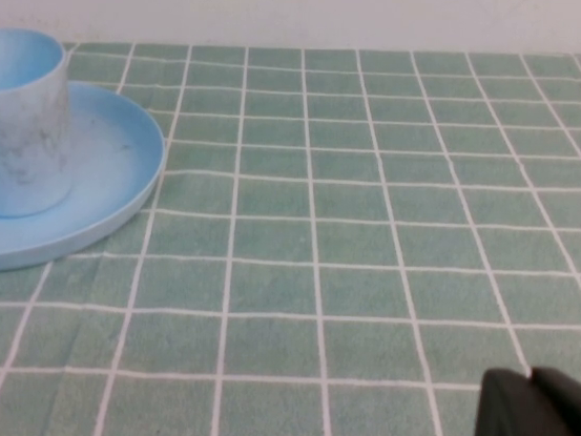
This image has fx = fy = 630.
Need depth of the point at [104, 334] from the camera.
32.1cm
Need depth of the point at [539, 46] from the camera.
60.6cm
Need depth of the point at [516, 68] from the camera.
57.9cm
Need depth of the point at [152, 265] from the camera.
35.9cm
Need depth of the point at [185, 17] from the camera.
55.7cm
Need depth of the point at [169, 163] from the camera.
43.4cm
